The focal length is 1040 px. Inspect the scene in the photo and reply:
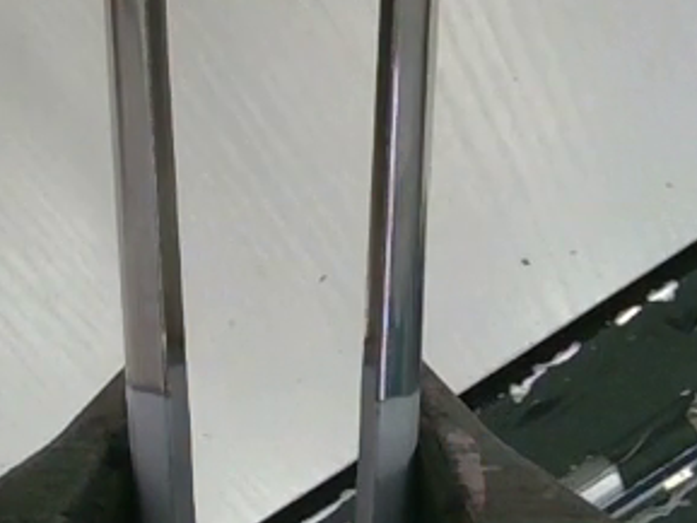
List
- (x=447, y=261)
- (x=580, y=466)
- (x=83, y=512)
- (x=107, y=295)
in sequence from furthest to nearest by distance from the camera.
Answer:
(x=580, y=466) > (x=447, y=261) > (x=107, y=295) > (x=83, y=512)

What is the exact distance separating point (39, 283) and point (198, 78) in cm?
6.3

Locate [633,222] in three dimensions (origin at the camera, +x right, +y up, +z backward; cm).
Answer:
(7.8, 1.1, -29.2)

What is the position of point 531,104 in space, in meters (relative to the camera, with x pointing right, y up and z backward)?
(0.046, 0.040, -0.268)

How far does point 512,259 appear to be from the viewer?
0.936 feet

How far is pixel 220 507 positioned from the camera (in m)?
0.292

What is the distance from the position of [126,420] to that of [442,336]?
0.598 ft

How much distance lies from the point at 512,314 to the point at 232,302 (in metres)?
0.080

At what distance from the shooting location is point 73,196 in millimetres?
244

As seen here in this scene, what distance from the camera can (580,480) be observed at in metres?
0.324

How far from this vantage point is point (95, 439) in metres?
0.107

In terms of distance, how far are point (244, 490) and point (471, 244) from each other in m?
0.093

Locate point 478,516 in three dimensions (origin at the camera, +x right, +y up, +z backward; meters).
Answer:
(0.011, -0.022, -0.090)

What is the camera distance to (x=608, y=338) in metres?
0.305

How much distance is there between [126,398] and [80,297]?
14.2 cm

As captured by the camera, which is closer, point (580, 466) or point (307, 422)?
point (307, 422)

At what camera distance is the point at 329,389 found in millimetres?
286

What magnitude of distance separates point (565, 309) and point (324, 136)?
91 mm

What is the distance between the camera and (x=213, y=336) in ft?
0.884

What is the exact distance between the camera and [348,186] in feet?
0.862

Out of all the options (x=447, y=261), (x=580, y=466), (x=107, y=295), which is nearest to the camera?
(x=107, y=295)

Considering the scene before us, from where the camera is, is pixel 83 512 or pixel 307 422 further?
pixel 307 422

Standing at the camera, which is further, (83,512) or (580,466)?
(580,466)
